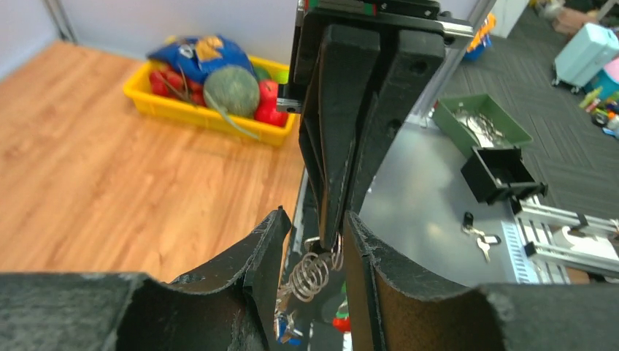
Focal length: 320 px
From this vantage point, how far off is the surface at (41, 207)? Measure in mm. 544 mm
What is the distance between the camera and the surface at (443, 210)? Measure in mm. 709 mm
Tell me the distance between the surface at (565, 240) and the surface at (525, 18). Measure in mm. 4555 mm
